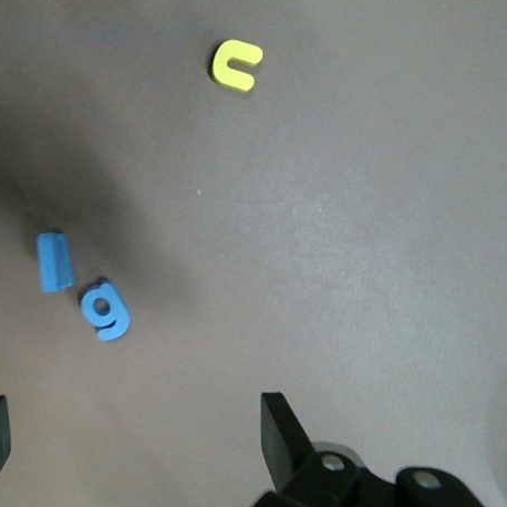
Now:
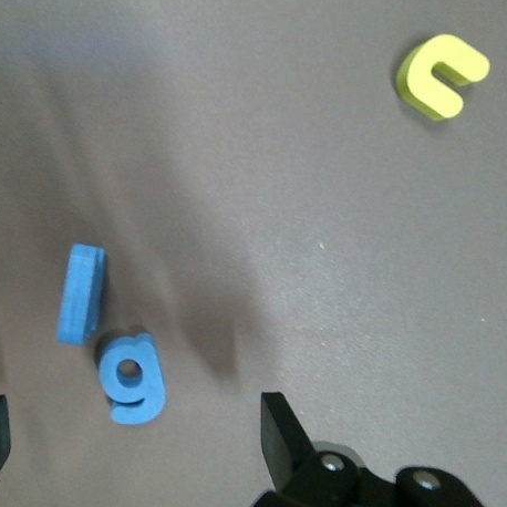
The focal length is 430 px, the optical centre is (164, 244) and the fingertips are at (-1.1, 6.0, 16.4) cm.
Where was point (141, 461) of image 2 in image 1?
[126, 362]
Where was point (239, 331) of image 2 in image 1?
[165, 265]
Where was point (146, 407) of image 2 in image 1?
[118, 326]
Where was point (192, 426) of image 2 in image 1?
[153, 332]
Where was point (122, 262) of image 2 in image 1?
[76, 238]
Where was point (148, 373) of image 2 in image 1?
[114, 303]
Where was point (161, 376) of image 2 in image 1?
[122, 304]
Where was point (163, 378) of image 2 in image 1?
[124, 304]
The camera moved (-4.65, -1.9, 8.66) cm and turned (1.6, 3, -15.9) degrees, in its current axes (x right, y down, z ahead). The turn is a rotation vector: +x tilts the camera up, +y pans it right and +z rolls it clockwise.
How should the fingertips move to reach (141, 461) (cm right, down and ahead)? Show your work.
In image 1: (126, 362)
Lens distortion: small
Without the rotation = (126, 362) rotated by (-1.6, -3, 15.9) degrees = (70, 358)
Shift in y = 358 − 461 = -103 px
Pixels from centre = 358 − 244 = 114 px
Depth = (focal length × move down − pixels from centre × move ahead) / shift = (430 × (-1.9) − 114 × 8.66) / (-103) = (-817 − 987.24) / (-103) = -1804.24 / (-103) = 17.5 cm
Right of the camera = (x − centre x) × depth / focal length = (141 − 164) × 17.5 / 430 = -0.9 cm
Down from the camera = (y − centre y) × depth / focal length = (461 − 244) × 17.5 / 430 = 8.8 cm
Offset = (right, down, depth) − fingertips = (-0.9, 8.8, 17.5) − (-1.1, 6.0, 16.4) = (0.2, 2.8, 1.1) cm
Between the fingers? no
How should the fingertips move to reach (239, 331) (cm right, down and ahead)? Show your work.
In image 1: (165, 265)
Lens distortion: small
Without the rotation = (165, 265) rotated by (-1.6, -3, 15.9) degrees = (135, 273)
Shift in x = 135 − 239 = -104 px
Pixels from centre = 135 − 164 = -29 px
Depth = (focal length × move right − pixels from centre × move ahead) / shift = (430 × (-4.65) − (-29) × 8.66) / (-104) = (-1999.5 − (-251.14)) / (-104) = -1748.36 / (-104) = 16.8 cm
Right of the camera = (x − centre x) × depth / focal length = (239 − 164) × 16.8 / 430 = 2.9 cm
Down from the camera = (y − centre y) × depth / focal length = (331 − 244) × 16.8 / 430 = 3.4 cm
Offset = (right, down, depth) − fingertips = (2.9, 3.4, 16.8) − (-1.1, 6.0, 16.4) = (4.0, -2.6, 0.4) cm
Between the fingers? no
